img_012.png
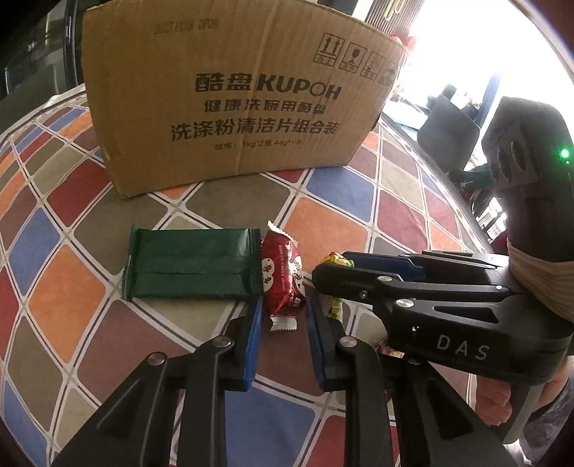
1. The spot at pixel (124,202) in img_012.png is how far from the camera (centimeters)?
14.3 centimetres.
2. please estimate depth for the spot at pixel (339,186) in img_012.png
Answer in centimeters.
21.2 centimetres.
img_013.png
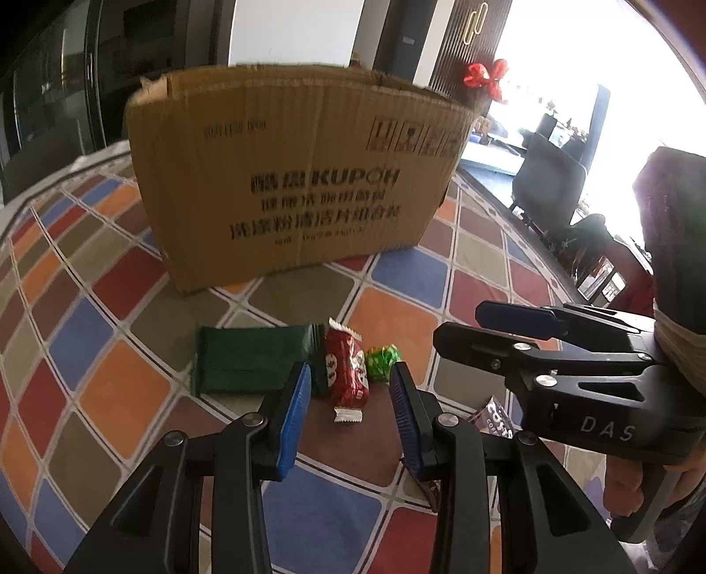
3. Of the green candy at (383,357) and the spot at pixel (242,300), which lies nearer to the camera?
The green candy at (383,357).
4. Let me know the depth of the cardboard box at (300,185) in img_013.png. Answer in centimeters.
15.6 centimetres.
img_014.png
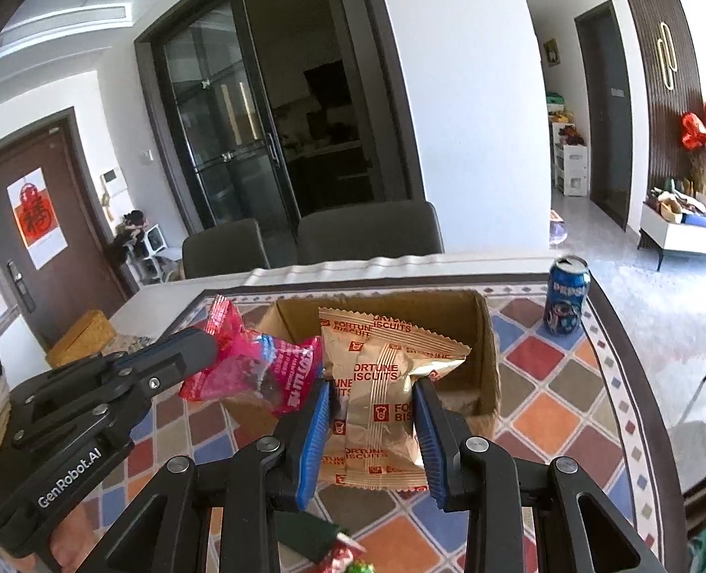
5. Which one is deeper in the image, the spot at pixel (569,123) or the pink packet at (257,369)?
The spot at pixel (569,123).
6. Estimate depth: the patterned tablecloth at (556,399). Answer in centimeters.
30.1 centimetres.
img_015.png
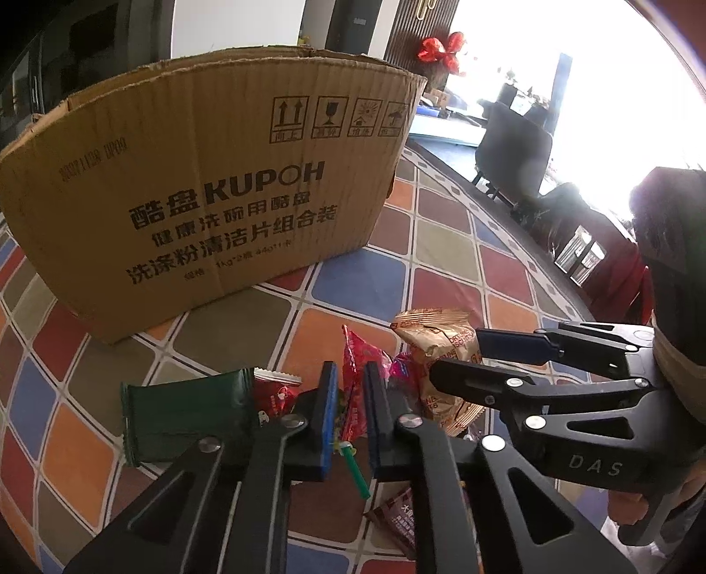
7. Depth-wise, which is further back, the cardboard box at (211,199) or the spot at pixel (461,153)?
The spot at pixel (461,153).
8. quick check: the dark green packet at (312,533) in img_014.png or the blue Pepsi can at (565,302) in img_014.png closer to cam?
The dark green packet.
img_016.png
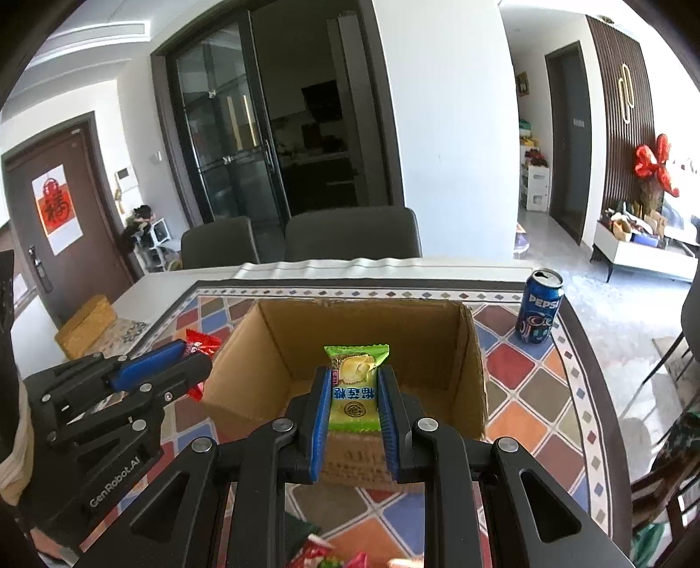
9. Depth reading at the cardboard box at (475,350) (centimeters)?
20.0 centimetres.
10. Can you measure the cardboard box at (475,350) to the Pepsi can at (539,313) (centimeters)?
21.0 centimetres.
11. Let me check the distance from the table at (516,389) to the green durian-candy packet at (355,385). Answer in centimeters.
30.6 centimetres.
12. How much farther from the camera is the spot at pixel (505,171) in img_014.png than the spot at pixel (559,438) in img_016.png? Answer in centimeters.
94.3 centimetres.
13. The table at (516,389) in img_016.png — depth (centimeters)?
30.6 centimetres.
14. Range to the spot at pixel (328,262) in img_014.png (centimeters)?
76.5 centimetres.
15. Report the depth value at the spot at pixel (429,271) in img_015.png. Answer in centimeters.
23.6 centimetres.
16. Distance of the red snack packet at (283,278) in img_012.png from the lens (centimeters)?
12.0 centimetres.
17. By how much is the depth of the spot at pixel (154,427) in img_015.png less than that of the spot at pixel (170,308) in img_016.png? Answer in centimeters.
53.3 centimetres.
